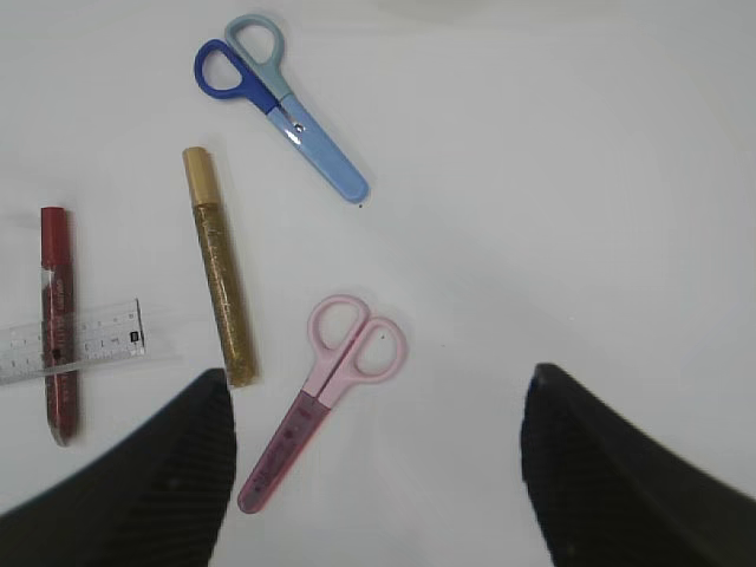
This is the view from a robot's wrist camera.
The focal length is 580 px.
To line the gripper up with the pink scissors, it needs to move 1.8 centimeters to the left.
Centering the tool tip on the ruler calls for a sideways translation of 13.4 centimeters to the left.
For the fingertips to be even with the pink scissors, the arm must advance 14.9 centimeters.
